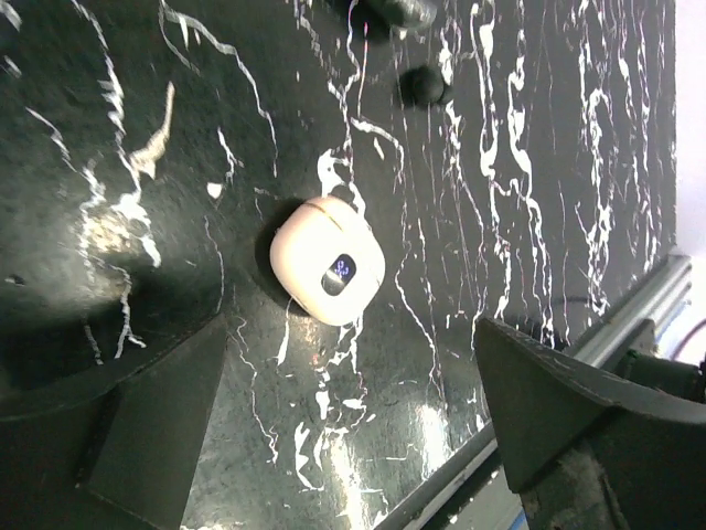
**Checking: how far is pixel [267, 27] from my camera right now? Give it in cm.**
17.5 cm

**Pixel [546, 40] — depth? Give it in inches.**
12.7 in

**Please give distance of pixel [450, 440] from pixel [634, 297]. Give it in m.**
0.362 m

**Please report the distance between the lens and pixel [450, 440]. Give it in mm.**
279 mm

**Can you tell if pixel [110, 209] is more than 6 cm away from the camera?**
yes

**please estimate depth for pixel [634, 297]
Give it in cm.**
50.6 cm

